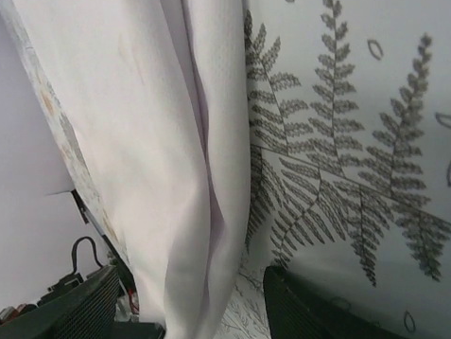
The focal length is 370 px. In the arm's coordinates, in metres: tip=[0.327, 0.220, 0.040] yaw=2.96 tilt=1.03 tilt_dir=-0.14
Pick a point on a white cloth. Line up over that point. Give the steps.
White cloth: pixel (144, 69)
Going straight down, the gripper lands at: (247, 243)
Error right in the picture: about -0.037 m
Error up in the picture: about 0.066 m
Picture right, in the arm's axes = (cos(yaw), sin(yaw)) = (cos(2.96), sin(2.96)) = (-0.984, 0.181)
Picture up, in the arm's axes = (-sin(yaw), cos(yaw)) = (-0.181, -0.984)
Move = error right * picture right + error up * picture up = -0.037 * (-0.984, 0.181) + 0.066 * (-0.181, -0.984) = (0.024, -0.072) m
Goal = tip + move = (0.327, 0.220) + (0.024, -0.072) = (0.351, 0.148) m
Distance to move = sqrt(0.024^2 + (-0.072)^2) = 0.076 m
Lined up already (within 0.02 m)? 0.076 >= 0.02, so no
